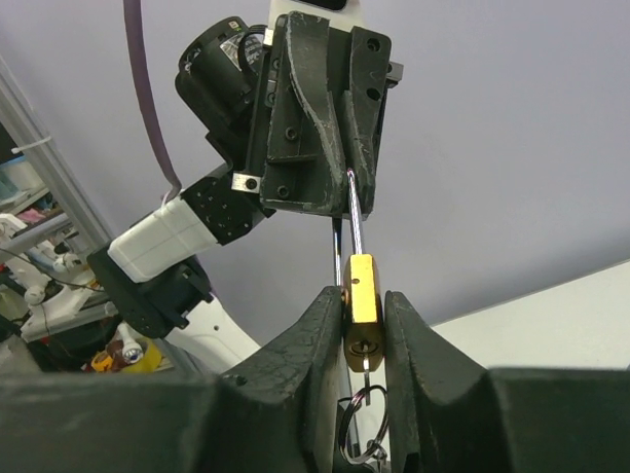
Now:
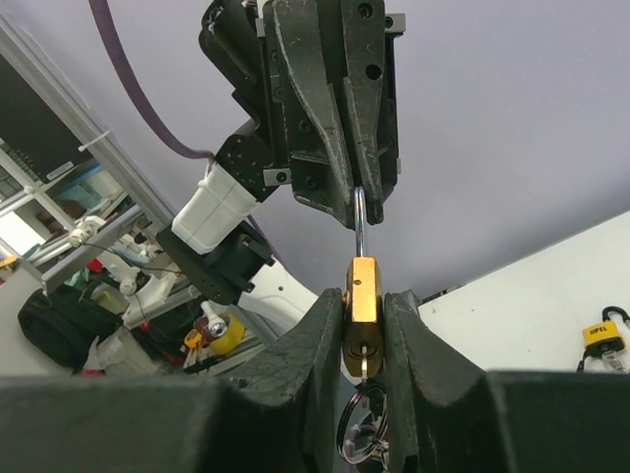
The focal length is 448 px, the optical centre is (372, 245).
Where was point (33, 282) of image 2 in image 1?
out of view
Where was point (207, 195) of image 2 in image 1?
[159, 226]
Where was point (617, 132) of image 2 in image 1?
[549, 215]
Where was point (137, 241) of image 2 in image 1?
[57, 250]
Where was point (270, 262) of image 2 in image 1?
[208, 299]
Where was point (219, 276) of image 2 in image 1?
[151, 307]
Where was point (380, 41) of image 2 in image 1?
moved
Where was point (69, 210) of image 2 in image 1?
out of view
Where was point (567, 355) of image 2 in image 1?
hidden
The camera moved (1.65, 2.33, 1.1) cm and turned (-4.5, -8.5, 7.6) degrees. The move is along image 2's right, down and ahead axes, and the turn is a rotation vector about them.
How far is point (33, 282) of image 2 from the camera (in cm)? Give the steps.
In image 1: out of view, so can't triangulate
Depth by eye ≈ 242.0 cm
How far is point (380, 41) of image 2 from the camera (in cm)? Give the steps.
In image 1: it moved, so can't triangulate
Depth by eye ≈ 21.9 cm
